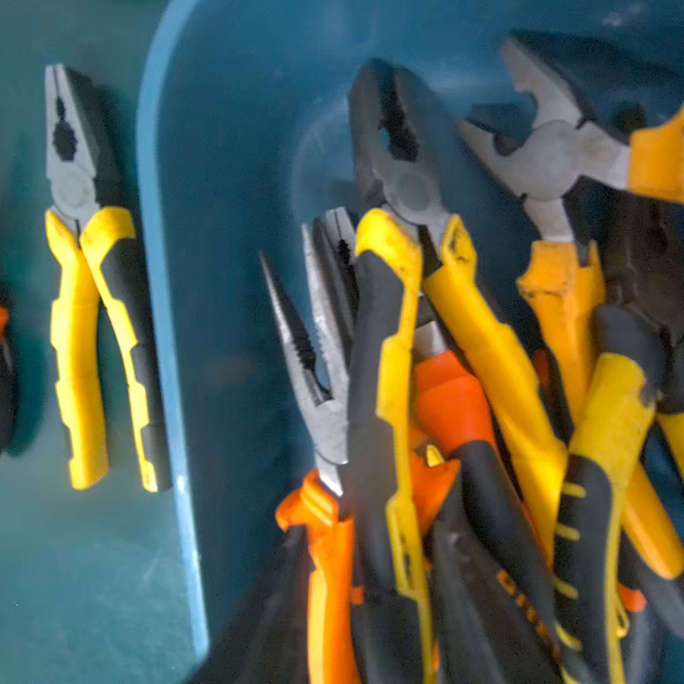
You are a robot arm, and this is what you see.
**How far away is the blue storage box at pixel (245, 165) from the hand's fingertips? (in mm)**
111

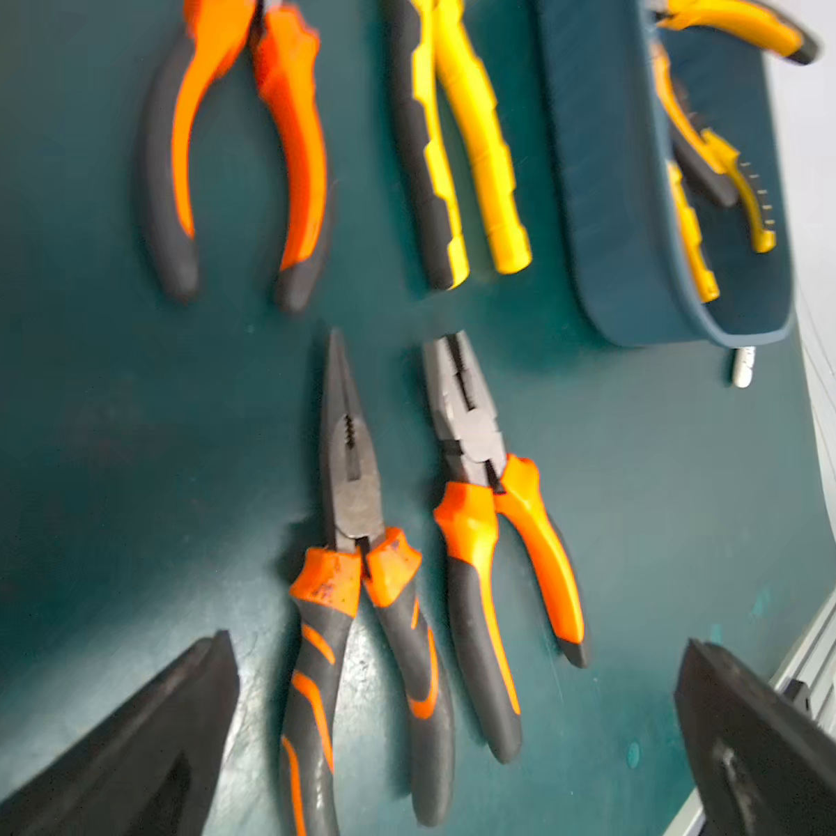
**How far away is the pliers at pixel (366, 550) from the hand's fingertips? (in mm)**
71

